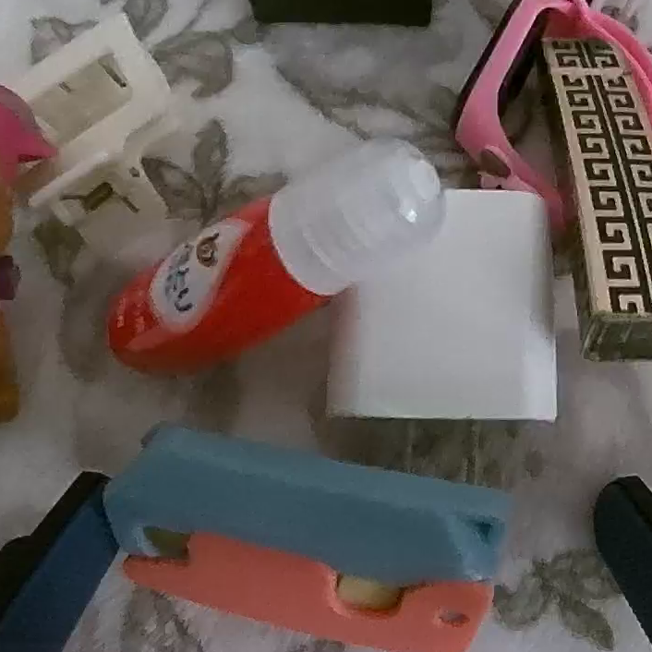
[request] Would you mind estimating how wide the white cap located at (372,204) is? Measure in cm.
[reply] roughly 1.8cm
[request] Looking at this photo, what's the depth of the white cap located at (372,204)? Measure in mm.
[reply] I'd say 81mm.
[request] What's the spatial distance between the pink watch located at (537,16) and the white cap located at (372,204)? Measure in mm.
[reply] Approximately 79mm.
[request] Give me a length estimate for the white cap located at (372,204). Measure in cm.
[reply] About 2.7cm, I think.
